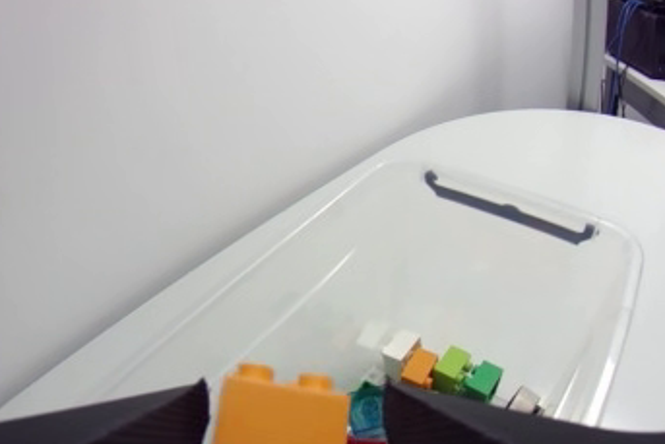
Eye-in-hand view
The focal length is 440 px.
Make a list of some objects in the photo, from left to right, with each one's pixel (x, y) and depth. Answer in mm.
1. blue toy brick: [365, 413], 313 mm
2. white toy brick: [398, 349], 352 mm
3. green toy brick: [452, 367], 323 mm
4. green toy brick: [481, 384], 307 mm

